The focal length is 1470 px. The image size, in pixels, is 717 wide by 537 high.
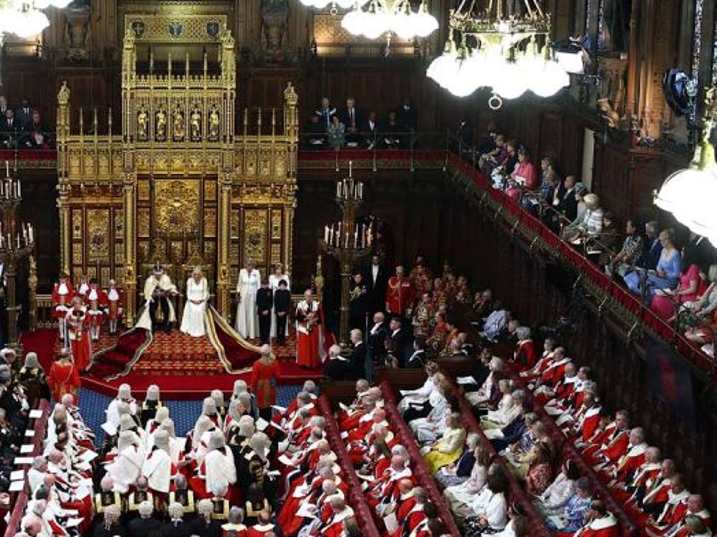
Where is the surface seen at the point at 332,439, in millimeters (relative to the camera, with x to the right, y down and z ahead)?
(-366, 2328, 20305)

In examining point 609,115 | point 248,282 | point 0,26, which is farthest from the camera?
point 248,282

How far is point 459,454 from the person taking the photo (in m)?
19.6

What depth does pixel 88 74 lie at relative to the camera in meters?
29.9

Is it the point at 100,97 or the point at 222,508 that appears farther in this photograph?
the point at 100,97

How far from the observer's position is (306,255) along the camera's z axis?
29.9m

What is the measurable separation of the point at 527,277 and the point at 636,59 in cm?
419

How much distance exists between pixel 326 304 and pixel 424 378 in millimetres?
6543

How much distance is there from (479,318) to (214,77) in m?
6.83

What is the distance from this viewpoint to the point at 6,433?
2010 cm

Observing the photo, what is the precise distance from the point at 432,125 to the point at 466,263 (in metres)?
3.59

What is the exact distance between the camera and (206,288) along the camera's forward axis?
25872 millimetres

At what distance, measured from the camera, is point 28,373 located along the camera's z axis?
22971mm

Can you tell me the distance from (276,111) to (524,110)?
18.2 ft

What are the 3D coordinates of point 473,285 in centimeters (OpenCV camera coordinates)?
(214, 32, 2830)

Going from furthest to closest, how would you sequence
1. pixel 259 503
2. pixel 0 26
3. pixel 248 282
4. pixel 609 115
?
pixel 248 282
pixel 609 115
pixel 259 503
pixel 0 26

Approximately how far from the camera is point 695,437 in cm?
1764

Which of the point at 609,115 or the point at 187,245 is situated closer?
the point at 609,115

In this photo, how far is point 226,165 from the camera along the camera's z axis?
27.3m

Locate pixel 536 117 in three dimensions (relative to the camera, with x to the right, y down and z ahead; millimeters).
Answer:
(3163, -2721, 26935)

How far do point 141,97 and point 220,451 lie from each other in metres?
10.0

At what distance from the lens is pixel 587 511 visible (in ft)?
56.5

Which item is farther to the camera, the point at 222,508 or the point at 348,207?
the point at 348,207
